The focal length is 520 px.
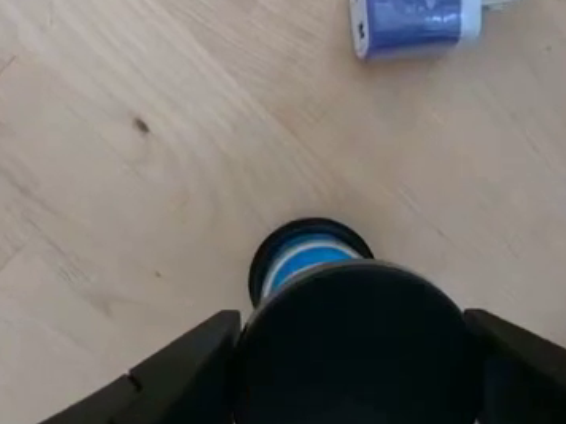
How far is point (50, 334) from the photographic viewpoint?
0.191 m

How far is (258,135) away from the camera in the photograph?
7.43 inches

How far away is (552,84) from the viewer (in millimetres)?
192

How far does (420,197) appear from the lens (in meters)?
0.193

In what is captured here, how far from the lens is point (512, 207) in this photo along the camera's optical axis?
0.639 ft

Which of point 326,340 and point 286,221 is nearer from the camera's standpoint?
point 326,340

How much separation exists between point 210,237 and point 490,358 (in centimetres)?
12.1

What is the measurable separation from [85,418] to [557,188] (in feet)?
0.622

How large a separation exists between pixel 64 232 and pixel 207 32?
0.088 meters

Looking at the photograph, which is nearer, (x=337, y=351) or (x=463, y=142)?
(x=337, y=351)

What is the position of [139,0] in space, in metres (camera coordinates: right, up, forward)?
(-0.050, 0.073, 0.183)

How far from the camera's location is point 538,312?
198 mm

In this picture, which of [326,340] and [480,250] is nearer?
[326,340]

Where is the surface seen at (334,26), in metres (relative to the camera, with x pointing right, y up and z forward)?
(0.019, 0.066, 0.187)

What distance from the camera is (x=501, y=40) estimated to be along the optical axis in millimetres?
190

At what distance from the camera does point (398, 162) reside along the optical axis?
192 mm

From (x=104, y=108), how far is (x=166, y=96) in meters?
0.022

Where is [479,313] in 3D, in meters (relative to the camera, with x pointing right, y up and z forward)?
(0.039, -0.020, 0.100)

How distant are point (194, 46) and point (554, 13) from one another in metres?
0.132

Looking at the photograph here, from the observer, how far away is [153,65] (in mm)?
185

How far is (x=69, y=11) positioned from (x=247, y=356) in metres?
0.148
